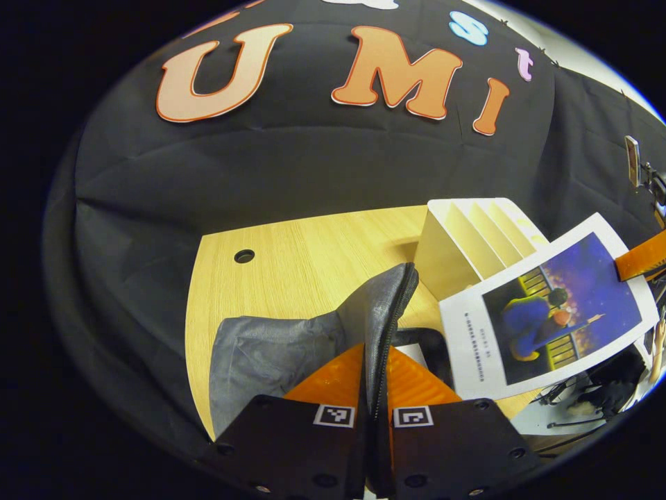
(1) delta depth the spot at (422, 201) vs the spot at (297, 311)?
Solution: 36.3 cm.
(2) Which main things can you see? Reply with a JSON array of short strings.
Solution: ["wooden table", "dark grey zippered item", "white divided organizer", "printed picture", "gripper with orange fingers", "black cloth backdrop", "decorative letters"]
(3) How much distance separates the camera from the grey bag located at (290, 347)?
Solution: 32.4 cm.
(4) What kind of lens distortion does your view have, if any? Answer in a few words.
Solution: Strong fisheye distortion, dark corners.
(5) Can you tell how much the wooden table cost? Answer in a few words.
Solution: No, I can't tell its price.
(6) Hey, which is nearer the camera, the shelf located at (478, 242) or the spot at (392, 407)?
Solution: The spot at (392, 407).
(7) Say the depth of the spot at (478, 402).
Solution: 5.1 cm.
